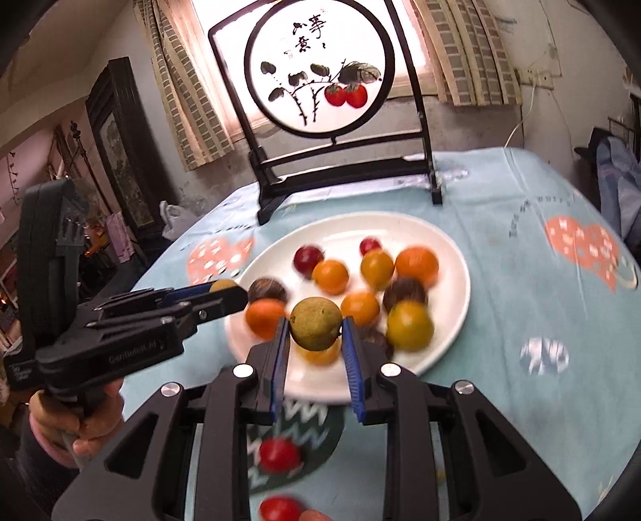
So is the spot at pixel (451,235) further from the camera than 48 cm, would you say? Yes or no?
No
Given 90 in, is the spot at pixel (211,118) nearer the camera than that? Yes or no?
Yes
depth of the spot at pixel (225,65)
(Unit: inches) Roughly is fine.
Around 14 in.
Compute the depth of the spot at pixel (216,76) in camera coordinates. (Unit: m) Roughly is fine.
Around 0.96 m.
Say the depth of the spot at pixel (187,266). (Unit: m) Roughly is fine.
Around 0.43 m.
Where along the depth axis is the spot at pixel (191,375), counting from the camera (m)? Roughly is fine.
Maybe 0.24 m.
